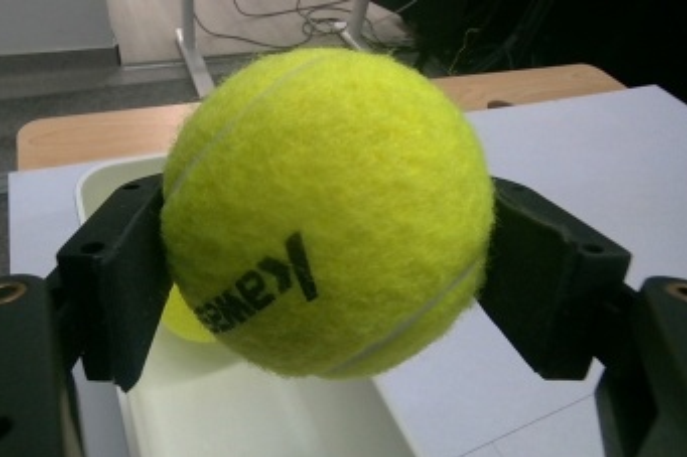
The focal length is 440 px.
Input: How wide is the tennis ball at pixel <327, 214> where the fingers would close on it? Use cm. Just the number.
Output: 6.7
